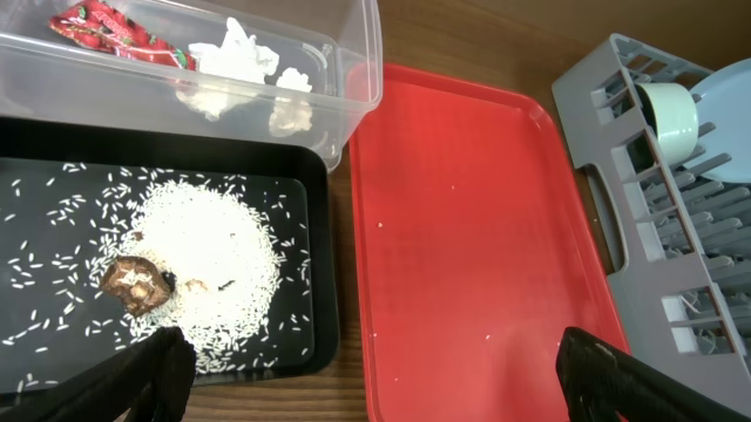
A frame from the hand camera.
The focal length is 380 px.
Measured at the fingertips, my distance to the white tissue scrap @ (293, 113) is 0.230 m.
